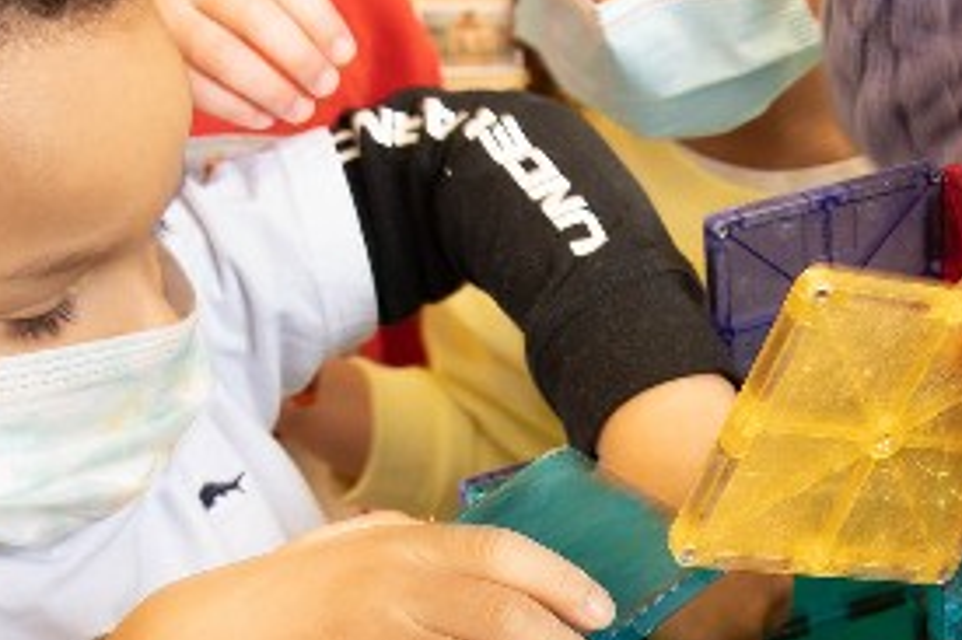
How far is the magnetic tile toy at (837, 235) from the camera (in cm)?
91.9
